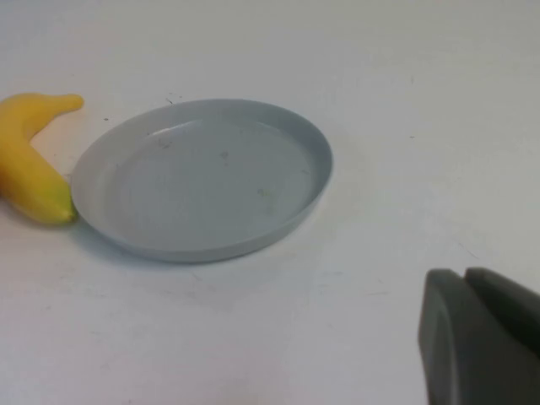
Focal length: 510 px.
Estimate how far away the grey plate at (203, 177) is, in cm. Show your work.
Real size ≈ 19.3 cm
Edges: (73, 202), (332, 159)
Size in the image = √((332 − 73)² + (202 − 159)²) = 263 px
Depth = focal length × real size / size in the image = 510 × 19.3 / 263 = 37.4 cm
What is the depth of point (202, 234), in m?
0.350
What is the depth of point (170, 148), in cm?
43.3
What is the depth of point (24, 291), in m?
0.321
